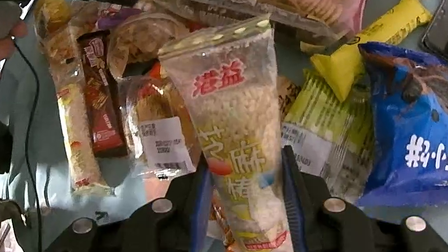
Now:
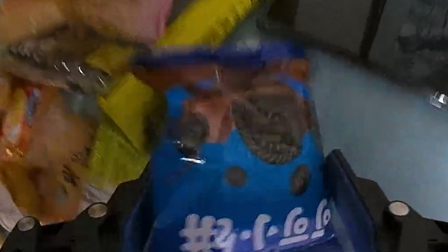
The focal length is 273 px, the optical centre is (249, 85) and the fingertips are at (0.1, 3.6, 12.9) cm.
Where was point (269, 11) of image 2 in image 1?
[426, 34]
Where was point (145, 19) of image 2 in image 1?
[348, 14]
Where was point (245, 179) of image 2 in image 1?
[438, 119]
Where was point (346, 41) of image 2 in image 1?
out of view
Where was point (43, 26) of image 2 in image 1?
out of view
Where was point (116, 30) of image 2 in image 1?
[322, 13]
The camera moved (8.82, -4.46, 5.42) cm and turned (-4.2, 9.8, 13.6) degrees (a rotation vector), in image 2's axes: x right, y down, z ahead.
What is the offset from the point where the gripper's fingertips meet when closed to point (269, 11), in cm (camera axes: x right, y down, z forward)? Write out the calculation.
Match in image 1: (426, 34)
Lens distortion: too large to triangulate
Depth by eye ≈ 15.4 cm
Right of the camera = (x - centre x) × depth / focal length = (269 - 249) × 15.4 / 273 = 1.1 cm
Down from the camera = (y - centre y) × depth / focal length = (11 - 85) × 15.4 / 273 = -4.2 cm
Offset = (right, down, depth) - fingertips = (1.1, -4.2, 15.4) - (0.1, 3.6, 12.9) = (1.0, -7.8, 2.5) cm
Between the fingers? no
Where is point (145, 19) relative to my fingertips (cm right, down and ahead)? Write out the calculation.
Match in image 1: (348, 14)
Lens distortion: too large to triangulate
Depth by eye ≈ 15.0 cm
Right of the camera ≈ -6.2 cm
Down from the camera ≈ -3.9 cm
Offset = (right, down, depth) - fingertips = (-6.2, -3.9, 15.0) - (0.1, 3.6, 12.9) = (-6.3, -7.5, 2.1) cm
Between the fingers? no
